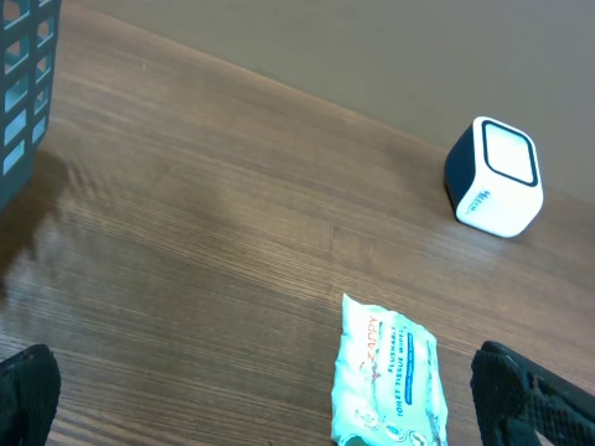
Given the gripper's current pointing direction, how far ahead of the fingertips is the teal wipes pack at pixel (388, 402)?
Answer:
Around 9.7 cm
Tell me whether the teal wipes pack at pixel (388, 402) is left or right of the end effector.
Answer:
Right
